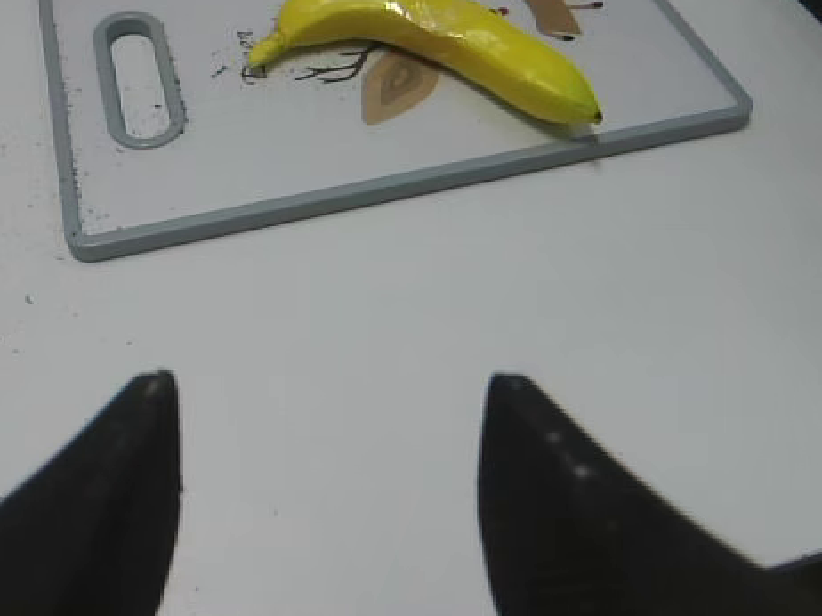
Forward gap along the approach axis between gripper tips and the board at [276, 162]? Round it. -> Approx. 33 centimeters.
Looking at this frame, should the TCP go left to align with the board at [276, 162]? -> Yes.
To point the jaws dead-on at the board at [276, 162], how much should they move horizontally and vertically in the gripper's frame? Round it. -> 2 centimeters to the left, then 6 centimeters down.
